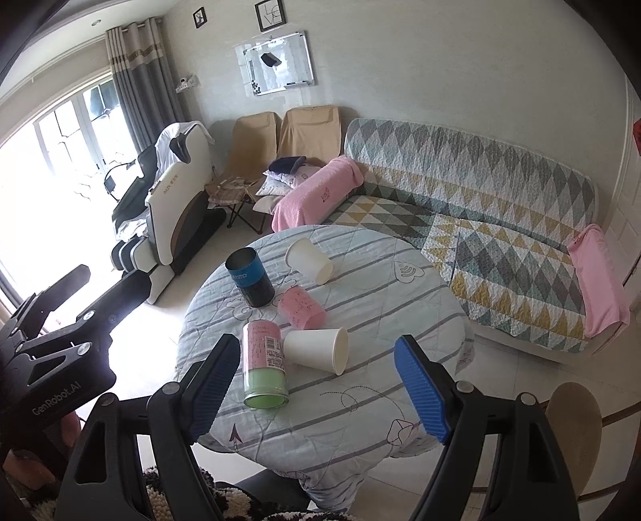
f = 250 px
Where in the image do you see the small pink cup, and how far from the camera (in meters)?
(301, 306), 0.40 m
Depth to the white paper cup at (316, 351), please.
Somewhere near 0.34 m.
The pink-and-green tin cup: more than 0.6 m from the lens or not? Return a boolean.
false
At which pixel can you see the blue-and-black tin, and how far away, in meters?
(250, 276), 0.43 m
